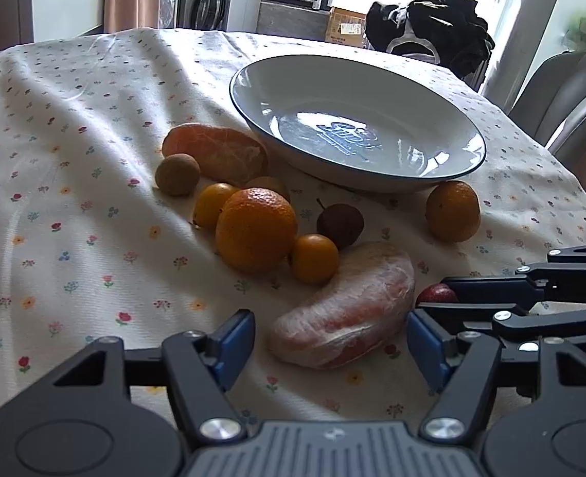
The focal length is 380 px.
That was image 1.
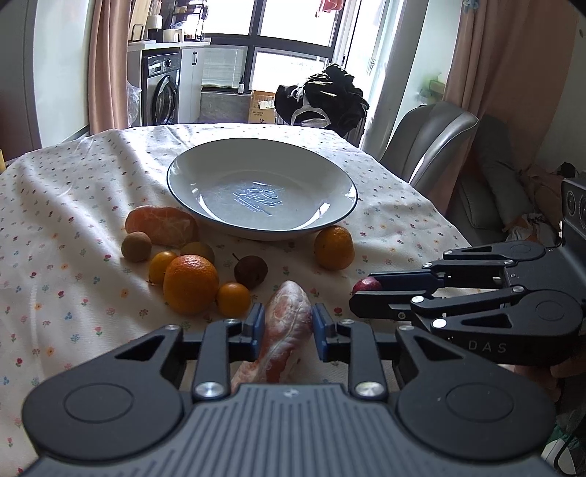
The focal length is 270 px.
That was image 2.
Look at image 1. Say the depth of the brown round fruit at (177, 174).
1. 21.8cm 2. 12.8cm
1. 21.8cm
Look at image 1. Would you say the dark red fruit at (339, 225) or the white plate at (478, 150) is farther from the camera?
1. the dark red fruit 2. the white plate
2. the white plate
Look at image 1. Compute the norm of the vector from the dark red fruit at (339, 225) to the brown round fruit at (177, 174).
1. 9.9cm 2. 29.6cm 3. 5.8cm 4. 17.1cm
1. 9.9cm
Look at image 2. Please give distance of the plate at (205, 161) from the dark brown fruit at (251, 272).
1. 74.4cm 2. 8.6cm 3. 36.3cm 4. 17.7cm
4. 17.7cm
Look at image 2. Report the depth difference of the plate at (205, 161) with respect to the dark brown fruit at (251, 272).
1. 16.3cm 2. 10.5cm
2. 10.5cm
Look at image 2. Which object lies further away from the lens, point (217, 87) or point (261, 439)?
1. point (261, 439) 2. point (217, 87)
2. point (217, 87)
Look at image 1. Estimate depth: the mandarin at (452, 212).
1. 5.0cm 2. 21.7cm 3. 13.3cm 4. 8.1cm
2. 21.7cm
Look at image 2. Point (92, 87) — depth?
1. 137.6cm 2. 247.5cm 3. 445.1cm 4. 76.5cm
4. 76.5cm
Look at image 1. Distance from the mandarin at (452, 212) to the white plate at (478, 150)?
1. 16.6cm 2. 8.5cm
2. 8.5cm
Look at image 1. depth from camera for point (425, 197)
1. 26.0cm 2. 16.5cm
1. 26.0cm
